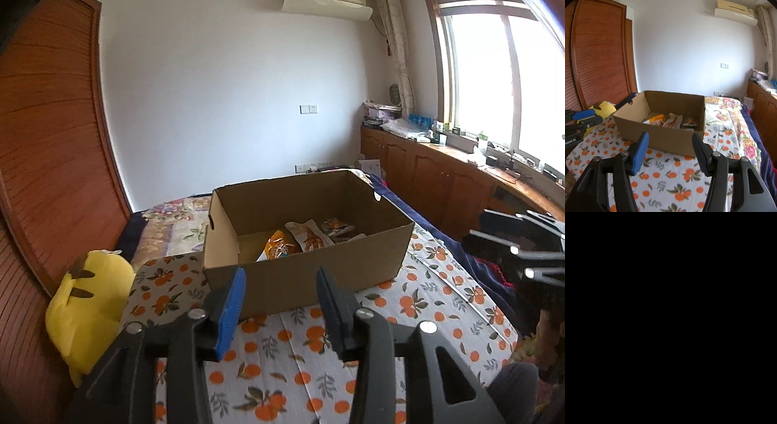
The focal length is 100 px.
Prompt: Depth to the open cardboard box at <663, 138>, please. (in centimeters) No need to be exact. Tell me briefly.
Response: It's roughly 28 centimeters from the lens.

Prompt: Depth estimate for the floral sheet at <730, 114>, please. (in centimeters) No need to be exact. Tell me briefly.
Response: Somewhere near 94 centimeters.

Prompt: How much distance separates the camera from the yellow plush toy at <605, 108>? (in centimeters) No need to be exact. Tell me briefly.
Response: The yellow plush toy at <605, 108> sits about 64 centimeters away.

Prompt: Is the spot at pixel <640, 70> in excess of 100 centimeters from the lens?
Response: Yep.

